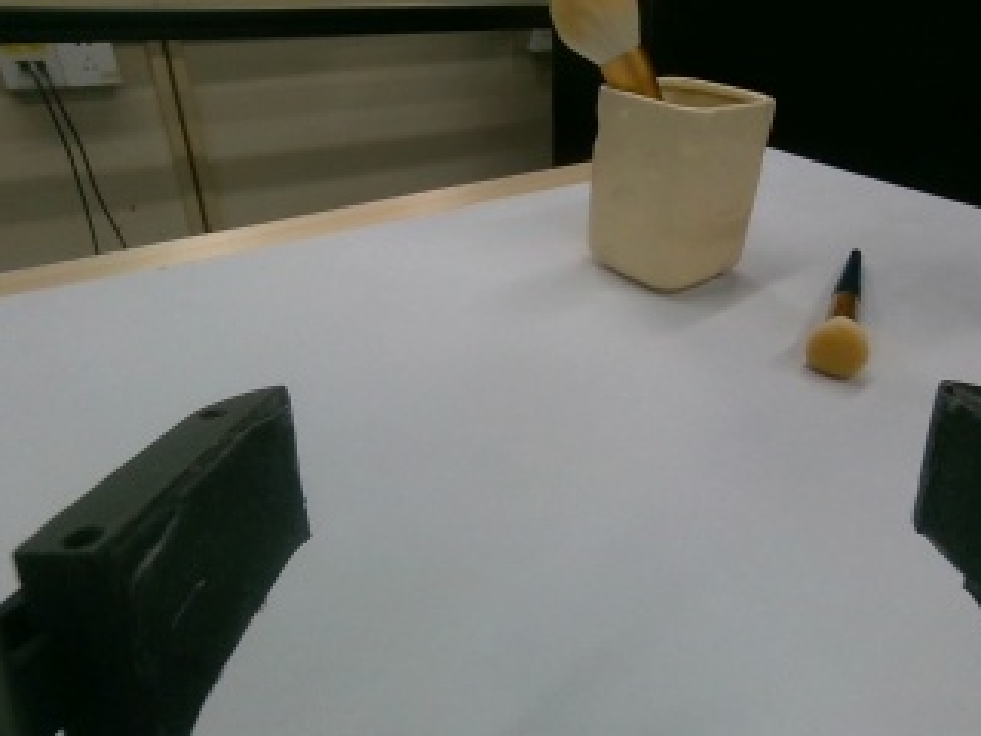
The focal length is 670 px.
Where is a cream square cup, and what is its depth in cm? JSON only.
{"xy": [679, 145], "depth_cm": 35.2}
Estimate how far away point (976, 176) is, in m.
0.851
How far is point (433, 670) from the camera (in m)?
0.190
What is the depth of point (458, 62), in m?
1.614
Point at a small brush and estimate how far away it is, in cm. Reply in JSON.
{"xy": [838, 341], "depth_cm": 32.4}
